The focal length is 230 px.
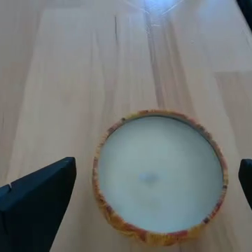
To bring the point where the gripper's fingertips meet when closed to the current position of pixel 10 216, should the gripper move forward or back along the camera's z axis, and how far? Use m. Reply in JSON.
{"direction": "back", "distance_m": 0.046}

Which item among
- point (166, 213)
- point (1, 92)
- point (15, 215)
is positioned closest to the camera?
point (15, 215)

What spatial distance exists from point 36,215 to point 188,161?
0.066 metres

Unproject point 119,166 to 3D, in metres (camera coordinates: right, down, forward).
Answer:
(-0.003, 0.019, 0.105)

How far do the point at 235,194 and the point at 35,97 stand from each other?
14.9 centimetres

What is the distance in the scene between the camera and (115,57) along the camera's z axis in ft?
0.620

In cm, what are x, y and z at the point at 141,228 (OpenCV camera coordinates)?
(0.6, 4.1, 8.9)

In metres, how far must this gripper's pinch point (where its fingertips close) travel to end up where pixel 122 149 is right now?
0.019

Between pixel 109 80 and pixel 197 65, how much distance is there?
7.3 cm

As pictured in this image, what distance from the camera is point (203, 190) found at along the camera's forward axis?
96mm

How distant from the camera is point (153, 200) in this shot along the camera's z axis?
95 mm

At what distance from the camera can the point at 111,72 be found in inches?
7.11

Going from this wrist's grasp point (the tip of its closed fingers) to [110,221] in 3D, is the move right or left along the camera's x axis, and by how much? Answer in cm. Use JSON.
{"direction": "left", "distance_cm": 2.2}

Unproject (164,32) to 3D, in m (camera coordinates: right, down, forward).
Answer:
(0.035, -0.085, 0.206)

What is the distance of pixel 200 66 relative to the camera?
18.2cm

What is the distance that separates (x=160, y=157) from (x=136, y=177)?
0.049 ft

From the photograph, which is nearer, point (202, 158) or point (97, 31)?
point (202, 158)

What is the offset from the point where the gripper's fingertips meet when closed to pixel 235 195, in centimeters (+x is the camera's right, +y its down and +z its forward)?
(4.9, 2.1, 2.0)

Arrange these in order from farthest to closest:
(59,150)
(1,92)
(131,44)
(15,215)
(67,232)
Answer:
(131,44) > (1,92) > (59,150) > (67,232) > (15,215)

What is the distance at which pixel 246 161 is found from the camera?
100 millimetres

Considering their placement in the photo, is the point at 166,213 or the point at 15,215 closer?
the point at 15,215

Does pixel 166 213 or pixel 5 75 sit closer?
pixel 166 213

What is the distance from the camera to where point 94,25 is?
21.1 centimetres

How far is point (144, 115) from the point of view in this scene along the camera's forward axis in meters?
0.115

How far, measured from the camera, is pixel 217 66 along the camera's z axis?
7.18 inches

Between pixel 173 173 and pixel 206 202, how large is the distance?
18mm
